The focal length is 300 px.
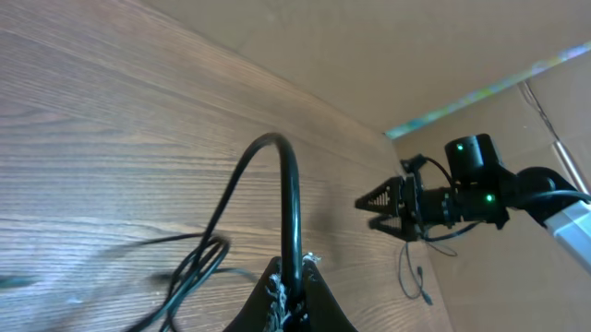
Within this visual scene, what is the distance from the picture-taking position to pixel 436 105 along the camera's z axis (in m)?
0.995

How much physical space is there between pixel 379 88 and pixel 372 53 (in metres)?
0.154

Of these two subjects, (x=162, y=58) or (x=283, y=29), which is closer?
(x=162, y=58)

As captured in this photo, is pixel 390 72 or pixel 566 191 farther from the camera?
pixel 390 72

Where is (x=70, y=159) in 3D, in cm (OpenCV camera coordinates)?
(-25.1, -0.8, 33.0)

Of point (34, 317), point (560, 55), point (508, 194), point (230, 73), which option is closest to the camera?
point (34, 317)

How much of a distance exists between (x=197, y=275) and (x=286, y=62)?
19.79 inches

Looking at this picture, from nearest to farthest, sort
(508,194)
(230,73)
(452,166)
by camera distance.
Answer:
(508,194) → (452,166) → (230,73)

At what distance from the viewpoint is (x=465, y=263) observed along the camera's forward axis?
93.5 cm

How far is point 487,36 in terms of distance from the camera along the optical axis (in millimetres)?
724

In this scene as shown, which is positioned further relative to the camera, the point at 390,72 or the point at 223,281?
the point at 390,72

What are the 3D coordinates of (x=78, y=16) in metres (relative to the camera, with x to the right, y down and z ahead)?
(-0.295, -0.204, 0.402)

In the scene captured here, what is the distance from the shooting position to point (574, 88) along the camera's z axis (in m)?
0.823

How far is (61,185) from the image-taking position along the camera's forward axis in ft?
1.031

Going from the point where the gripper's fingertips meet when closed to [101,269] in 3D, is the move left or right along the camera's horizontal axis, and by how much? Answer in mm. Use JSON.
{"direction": "left", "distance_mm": 204}

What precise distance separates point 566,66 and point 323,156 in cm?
75.6

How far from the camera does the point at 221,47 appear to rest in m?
0.604

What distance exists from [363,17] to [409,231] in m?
0.435

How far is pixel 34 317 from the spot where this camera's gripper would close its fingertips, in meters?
0.302

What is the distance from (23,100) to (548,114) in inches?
45.24

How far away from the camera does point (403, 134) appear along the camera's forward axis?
1.144m

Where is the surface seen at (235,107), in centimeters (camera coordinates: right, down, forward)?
(-11.4, -11.2, 56.8)

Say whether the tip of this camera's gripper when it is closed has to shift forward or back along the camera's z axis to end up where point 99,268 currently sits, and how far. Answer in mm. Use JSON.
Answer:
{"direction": "forward", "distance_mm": 216}

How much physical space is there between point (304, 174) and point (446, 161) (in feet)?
2.015

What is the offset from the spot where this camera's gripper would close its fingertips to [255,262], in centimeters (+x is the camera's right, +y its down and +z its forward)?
(-6.3, 11.4, 36.8)

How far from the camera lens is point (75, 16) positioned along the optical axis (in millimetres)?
399

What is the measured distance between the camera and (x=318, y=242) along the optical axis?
1.954 ft
